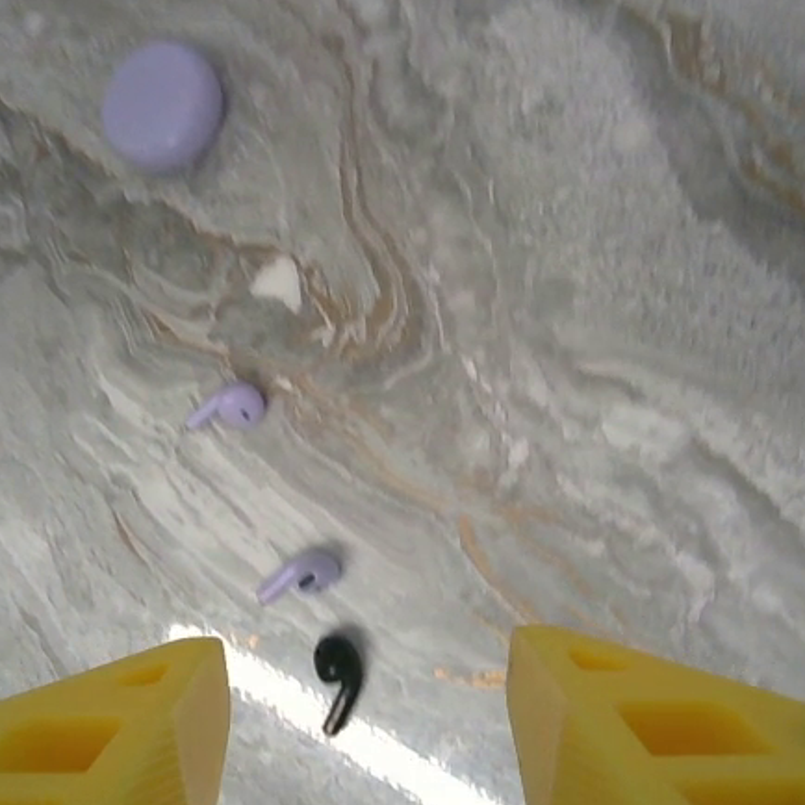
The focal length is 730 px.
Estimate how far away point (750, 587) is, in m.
0.202
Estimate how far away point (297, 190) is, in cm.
26.5
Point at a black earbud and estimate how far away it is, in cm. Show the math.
Position in the image: (338, 657)
Edge pixels: (334, 634), (346, 722)
Apparent size = √((346 - 334)² + (722 - 634)²) = 89 px
Actual size ≈ 2.9 cm
Distance = focal length · actual size / apparent size = 730 · 2.9 / 89 = 23.8 cm
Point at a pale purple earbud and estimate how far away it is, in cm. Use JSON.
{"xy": [312, 570], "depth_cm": 23.7}
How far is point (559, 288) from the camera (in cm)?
22.9
